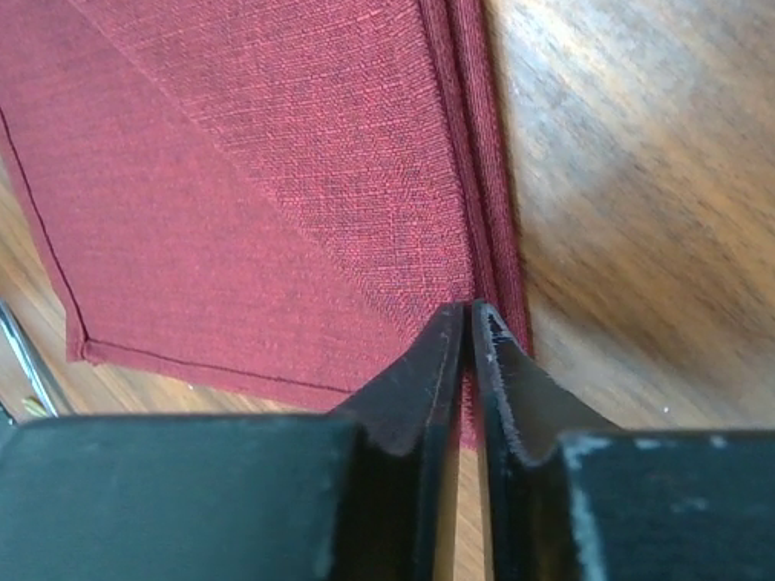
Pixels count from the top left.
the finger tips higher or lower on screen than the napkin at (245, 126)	lower
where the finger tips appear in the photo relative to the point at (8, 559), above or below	above
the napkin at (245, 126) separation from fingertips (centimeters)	9.2
